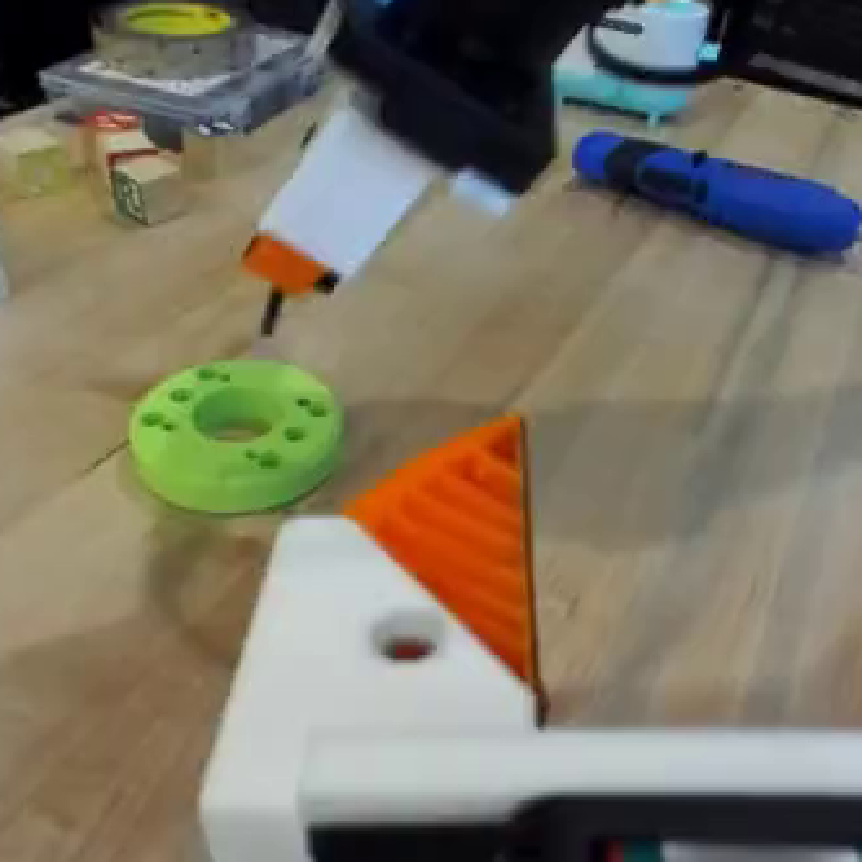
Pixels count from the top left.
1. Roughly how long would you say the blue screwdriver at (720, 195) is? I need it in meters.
Best guess, 0.208m.
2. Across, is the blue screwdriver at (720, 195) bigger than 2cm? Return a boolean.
True
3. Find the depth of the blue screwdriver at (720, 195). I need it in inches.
It's about 25.1in away.
